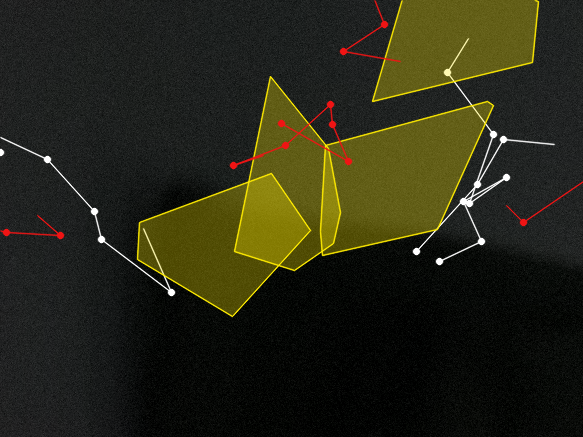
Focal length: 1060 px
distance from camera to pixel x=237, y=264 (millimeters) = 235
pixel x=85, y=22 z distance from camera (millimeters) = 220
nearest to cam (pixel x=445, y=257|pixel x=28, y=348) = pixel x=28, y=348
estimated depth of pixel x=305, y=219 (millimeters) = 256
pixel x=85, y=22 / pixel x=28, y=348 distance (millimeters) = 69
